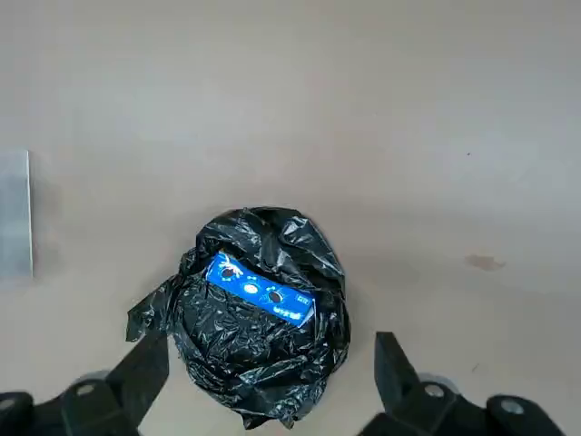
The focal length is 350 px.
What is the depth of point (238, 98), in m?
0.582
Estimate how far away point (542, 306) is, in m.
0.635
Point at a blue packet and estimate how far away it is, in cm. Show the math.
Position in the image: (293, 306)
Edge pixels: (210, 264), (311, 315)
Apparent span = √((311 − 210)² + (315 − 264)²) = 113 px
Physical span ≈ 18.5 cm
Depth = focal length × physical span / apparent span = 350 × 18.5 / 113 = 57.3 cm
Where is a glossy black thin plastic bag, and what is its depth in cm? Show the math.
Position in the image: (265, 367)
Edge pixels: (200, 387), (318, 229)
Apparent span = √((318 − 200)² + (387 − 229)²) = 197 px
Physical span ≈ 35.9 cm
Depth = focal length × physical span / apparent span = 350 × 35.9 / 197 = 63.8 cm
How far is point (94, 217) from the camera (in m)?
0.619
